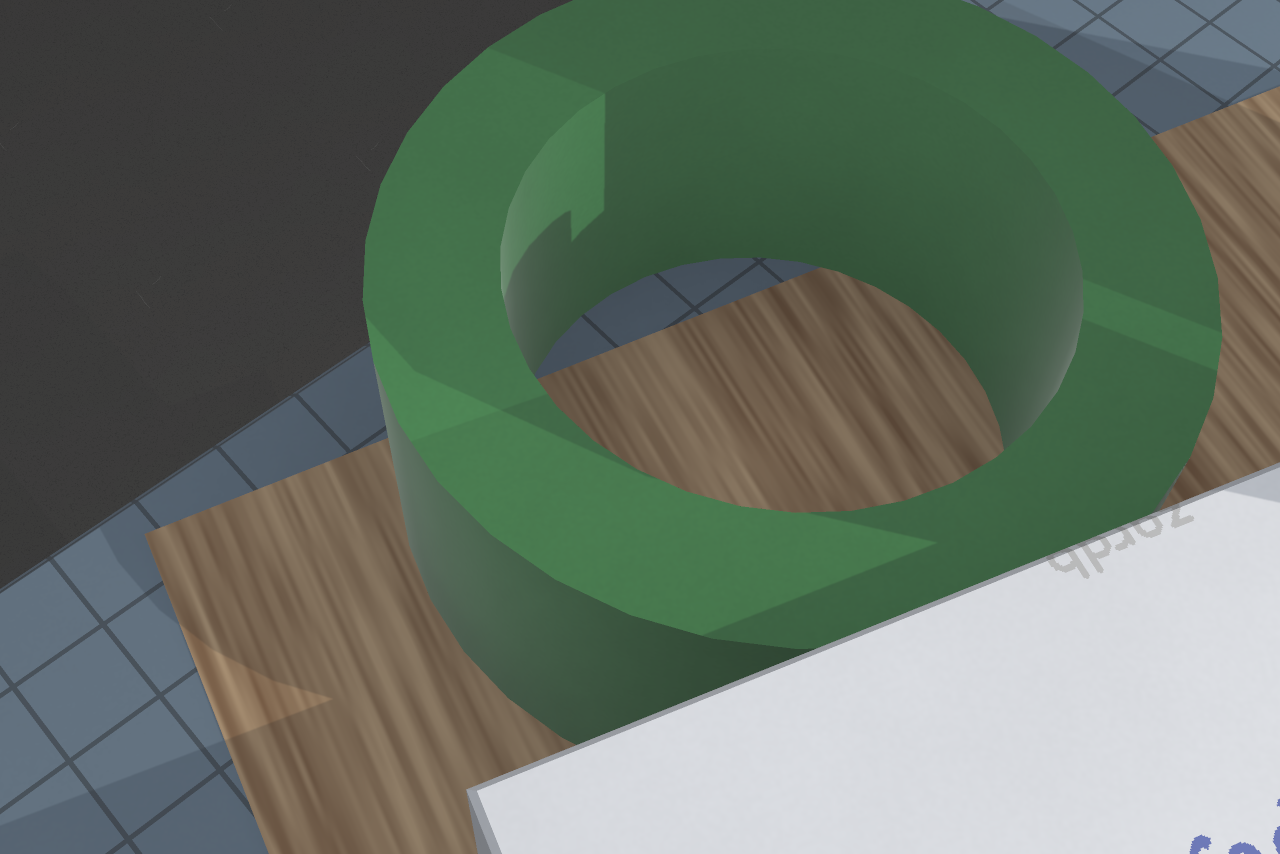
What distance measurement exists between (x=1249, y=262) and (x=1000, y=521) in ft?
0.359

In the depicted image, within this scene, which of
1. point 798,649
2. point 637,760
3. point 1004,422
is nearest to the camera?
point 637,760

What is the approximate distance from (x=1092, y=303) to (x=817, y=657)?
7.8 centimetres

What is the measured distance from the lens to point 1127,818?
154 mm

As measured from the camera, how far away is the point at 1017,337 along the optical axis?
9.79 inches

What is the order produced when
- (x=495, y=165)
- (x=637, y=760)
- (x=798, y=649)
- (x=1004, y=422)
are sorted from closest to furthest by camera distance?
1. (x=637, y=760)
2. (x=798, y=649)
3. (x=495, y=165)
4. (x=1004, y=422)

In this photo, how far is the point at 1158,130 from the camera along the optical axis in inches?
11.72

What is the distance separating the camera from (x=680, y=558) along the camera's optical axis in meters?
0.195

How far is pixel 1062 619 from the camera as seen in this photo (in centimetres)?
16.4

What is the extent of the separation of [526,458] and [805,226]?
0.291ft

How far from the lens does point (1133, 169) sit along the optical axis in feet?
0.750

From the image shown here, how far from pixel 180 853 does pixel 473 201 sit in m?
0.095

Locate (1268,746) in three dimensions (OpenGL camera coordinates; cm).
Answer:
(5.9, -3.0, -15.8)

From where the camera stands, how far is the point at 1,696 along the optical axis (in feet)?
0.772

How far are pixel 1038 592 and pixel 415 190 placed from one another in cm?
10.2

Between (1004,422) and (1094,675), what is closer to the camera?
(1094,675)

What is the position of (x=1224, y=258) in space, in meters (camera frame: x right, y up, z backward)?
(0.098, 0.028, -0.282)

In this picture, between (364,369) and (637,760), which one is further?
(364,369)

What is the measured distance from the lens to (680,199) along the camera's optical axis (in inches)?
10.39

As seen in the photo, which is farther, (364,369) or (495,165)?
(364,369)

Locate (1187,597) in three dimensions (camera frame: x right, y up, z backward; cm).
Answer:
(5.4, -1.7, -16.6)

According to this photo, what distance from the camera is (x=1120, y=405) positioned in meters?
0.208

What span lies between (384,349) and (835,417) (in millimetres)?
83
